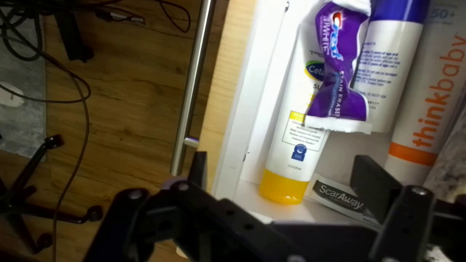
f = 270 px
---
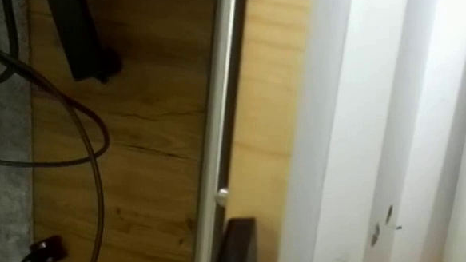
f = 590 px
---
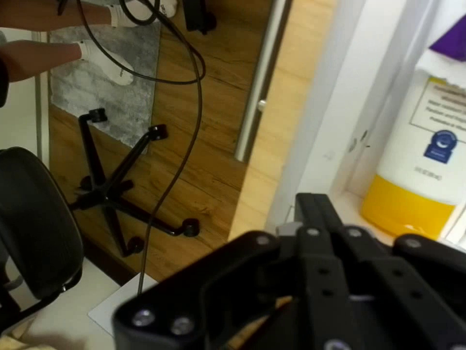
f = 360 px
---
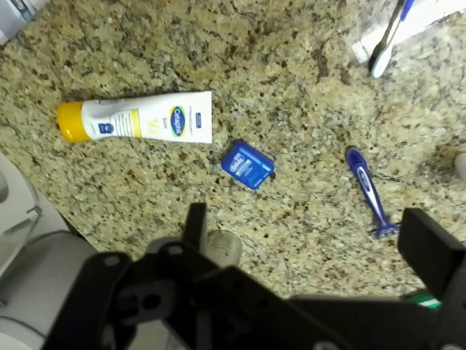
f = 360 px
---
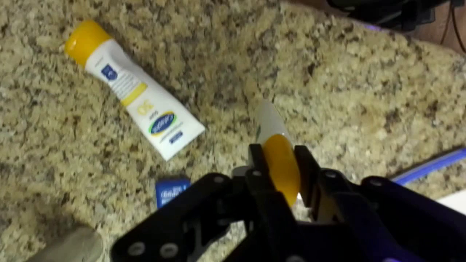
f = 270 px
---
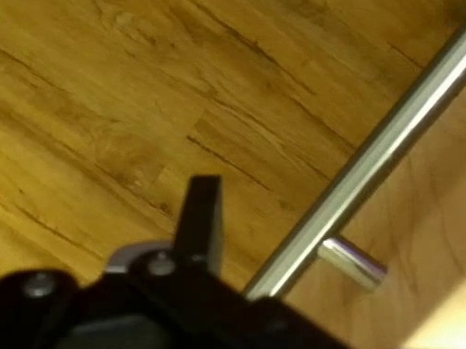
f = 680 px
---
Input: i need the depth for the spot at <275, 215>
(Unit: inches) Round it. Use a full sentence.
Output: Seen from the camera, the spot at <275, 215> lies at a depth of 42 inches.
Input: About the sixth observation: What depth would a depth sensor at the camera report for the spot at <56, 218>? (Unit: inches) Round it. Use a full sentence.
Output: Seen from the camera, the spot at <56, 218> lies at a depth of 45 inches.
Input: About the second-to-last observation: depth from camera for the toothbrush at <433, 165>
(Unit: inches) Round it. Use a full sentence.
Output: The estimated depth of the toothbrush at <433, 165> from the camera is 12 inches.
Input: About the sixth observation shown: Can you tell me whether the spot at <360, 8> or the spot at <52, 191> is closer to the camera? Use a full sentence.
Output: Out of the spot at <360, 8> and the spot at <52, 191>, closest to the camera is the spot at <360, 8>.
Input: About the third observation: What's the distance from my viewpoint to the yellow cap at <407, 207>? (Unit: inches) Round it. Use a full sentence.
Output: The camera is separated from the yellow cap at <407, 207> by 7 inches.
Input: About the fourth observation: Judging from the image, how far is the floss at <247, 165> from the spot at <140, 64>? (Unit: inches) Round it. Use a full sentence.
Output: The distance from the floss at <247, 165> to the spot at <140, 64> is 6 inches.
